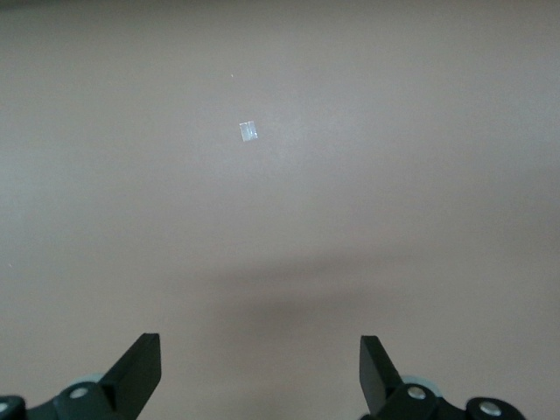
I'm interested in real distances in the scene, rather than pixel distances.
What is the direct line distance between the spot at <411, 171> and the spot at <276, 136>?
22.8 cm
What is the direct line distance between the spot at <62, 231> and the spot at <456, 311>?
68.8 cm
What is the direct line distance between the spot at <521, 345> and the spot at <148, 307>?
64.5 cm
